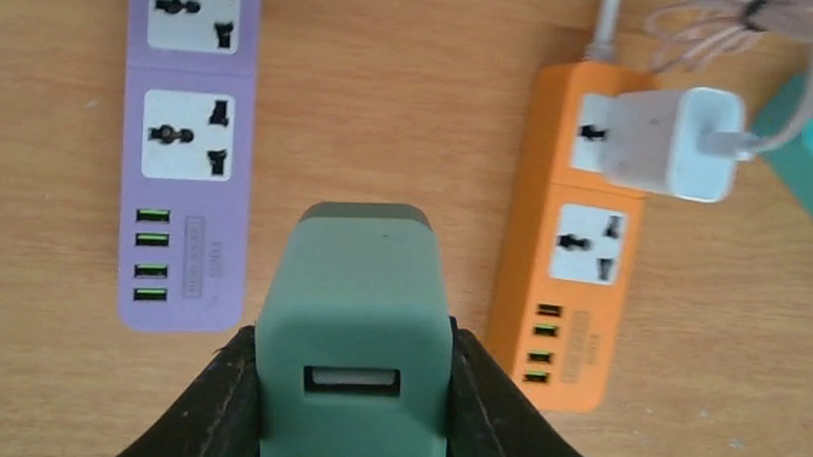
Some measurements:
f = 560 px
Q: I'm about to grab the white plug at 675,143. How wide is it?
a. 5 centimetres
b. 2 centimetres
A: a.
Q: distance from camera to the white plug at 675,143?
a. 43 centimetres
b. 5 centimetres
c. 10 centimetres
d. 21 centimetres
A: d.
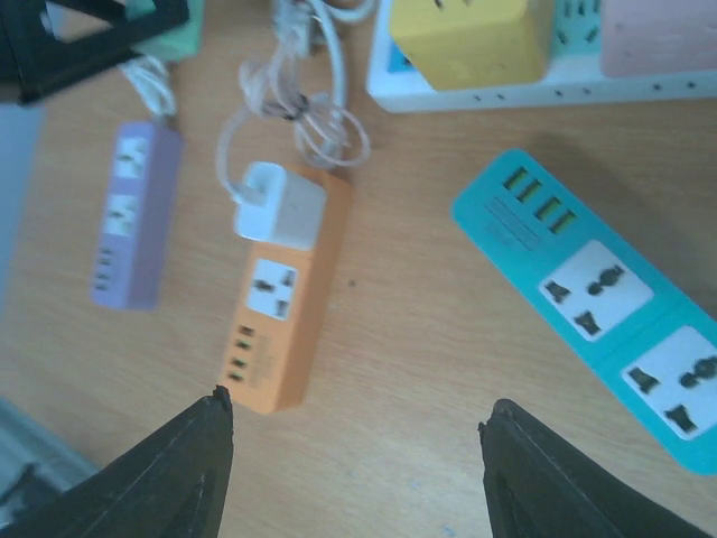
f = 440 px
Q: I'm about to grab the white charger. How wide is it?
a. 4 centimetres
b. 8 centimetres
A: a.
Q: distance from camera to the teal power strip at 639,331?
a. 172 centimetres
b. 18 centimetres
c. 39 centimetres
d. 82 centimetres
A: b.
